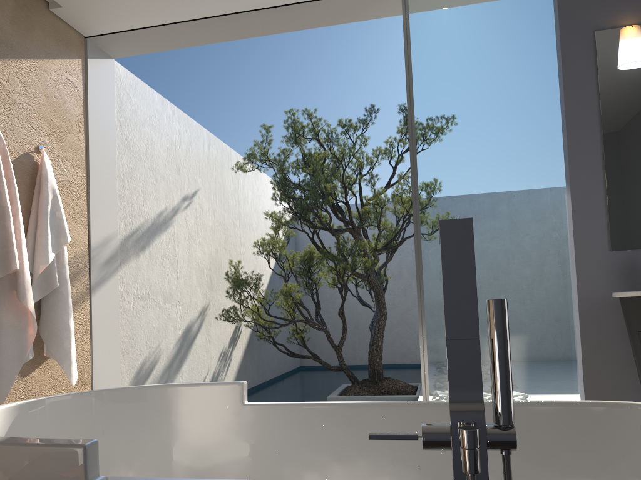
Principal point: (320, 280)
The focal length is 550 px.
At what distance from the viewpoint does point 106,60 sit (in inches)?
167

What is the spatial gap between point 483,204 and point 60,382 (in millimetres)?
2899

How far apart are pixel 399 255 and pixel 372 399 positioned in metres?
3.80

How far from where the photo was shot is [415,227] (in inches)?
136

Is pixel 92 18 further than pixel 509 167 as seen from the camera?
Yes

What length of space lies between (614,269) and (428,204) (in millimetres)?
1114

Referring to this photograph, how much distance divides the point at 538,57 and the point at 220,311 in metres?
4.13

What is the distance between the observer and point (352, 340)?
9.41 meters

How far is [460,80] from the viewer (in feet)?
11.3

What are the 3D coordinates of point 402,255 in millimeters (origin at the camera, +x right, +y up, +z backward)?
(1373, 417, -9304)

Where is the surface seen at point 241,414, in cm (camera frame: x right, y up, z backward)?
(-27, -46, -189)

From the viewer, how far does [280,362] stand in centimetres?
843

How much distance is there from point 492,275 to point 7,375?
282 cm

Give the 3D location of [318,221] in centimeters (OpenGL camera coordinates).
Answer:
(-3, 67, -632)

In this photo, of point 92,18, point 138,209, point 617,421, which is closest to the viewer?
point 617,421

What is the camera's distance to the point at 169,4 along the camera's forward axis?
363 cm

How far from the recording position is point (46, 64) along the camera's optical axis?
3593 mm

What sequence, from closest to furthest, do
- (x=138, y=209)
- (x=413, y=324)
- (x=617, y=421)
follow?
(x=617, y=421) < (x=138, y=209) < (x=413, y=324)

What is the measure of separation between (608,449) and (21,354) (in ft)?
9.57

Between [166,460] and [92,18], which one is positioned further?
[92,18]

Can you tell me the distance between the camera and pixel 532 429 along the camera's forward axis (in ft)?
5.53

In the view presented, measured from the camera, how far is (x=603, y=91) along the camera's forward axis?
10.3 feet

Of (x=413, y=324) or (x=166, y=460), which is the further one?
(x=413, y=324)
